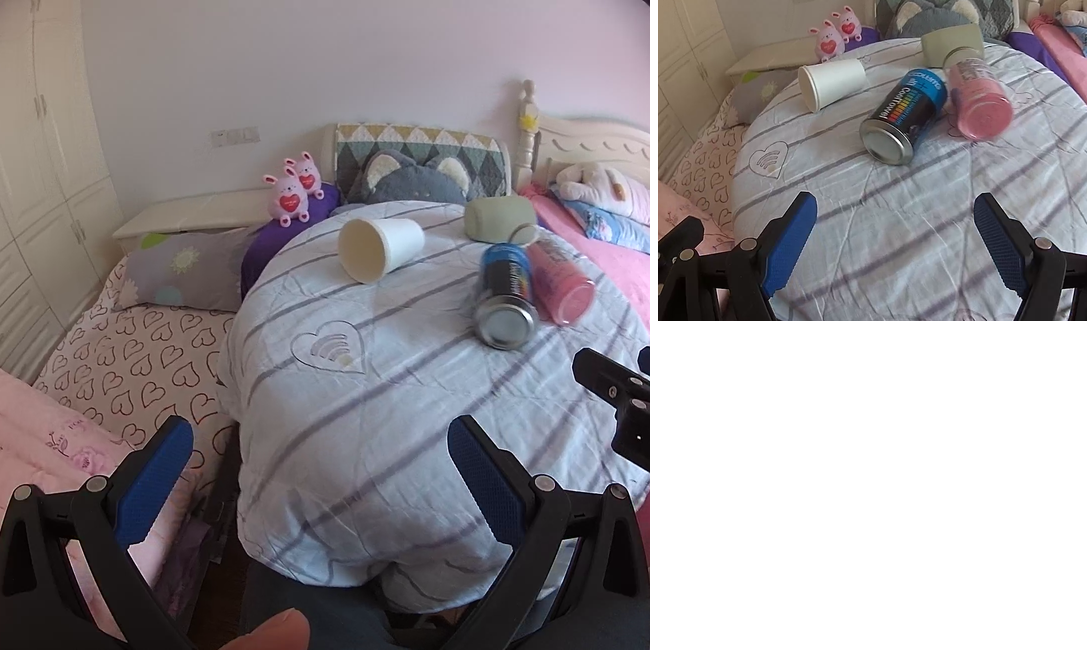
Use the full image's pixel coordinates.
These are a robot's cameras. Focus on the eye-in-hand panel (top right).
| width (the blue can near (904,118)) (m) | 0.054 |
